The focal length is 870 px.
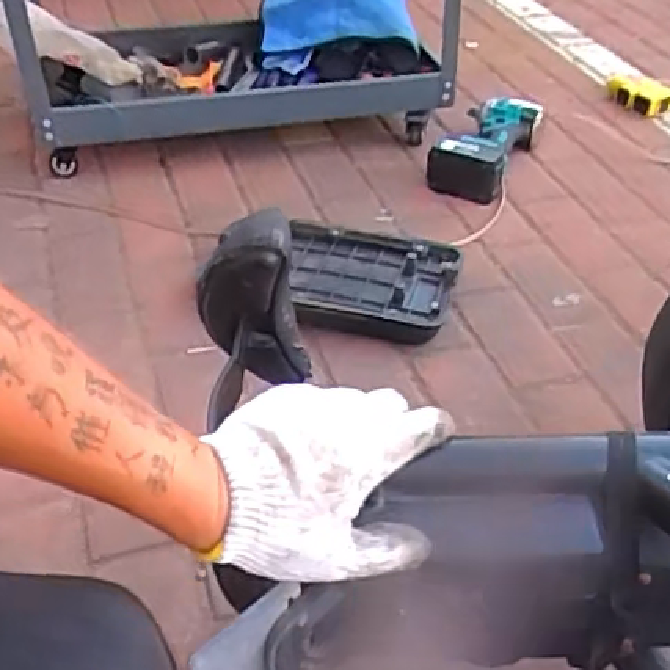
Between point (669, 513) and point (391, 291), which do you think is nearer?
point (669, 513)

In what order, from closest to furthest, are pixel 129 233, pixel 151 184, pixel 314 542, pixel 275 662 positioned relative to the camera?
1. pixel 314 542
2. pixel 275 662
3. pixel 129 233
4. pixel 151 184

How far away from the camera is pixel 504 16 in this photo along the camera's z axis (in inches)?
84.53

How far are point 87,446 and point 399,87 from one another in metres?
1.202

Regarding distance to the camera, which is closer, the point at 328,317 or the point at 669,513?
the point at 669,513

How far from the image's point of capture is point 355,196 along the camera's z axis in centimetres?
141.1

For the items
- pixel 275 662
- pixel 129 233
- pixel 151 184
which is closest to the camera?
pixel 275 662

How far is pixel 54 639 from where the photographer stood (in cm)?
40.9

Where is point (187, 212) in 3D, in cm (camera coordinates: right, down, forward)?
(-22.4, -18.6, 136.0)

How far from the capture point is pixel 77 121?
4.506 ft

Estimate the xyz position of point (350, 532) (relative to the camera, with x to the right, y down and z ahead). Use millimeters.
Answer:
(9, 109, 476)

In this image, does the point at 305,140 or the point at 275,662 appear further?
the point at 305,140

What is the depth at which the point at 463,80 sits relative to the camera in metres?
1.935

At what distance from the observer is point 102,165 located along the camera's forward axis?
57.38 inches

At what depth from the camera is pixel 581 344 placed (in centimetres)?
111.2

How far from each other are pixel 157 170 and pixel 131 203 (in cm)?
9.8

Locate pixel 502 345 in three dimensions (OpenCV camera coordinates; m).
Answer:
(0.213, 0.014, 1.101)

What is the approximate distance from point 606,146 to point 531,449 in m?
1.202

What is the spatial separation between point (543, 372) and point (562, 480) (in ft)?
1.777

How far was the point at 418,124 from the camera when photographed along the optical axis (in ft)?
5.073

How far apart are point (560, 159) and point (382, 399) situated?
1152 mm

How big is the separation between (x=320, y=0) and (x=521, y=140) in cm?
41.0

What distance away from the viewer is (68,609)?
16.85 inches
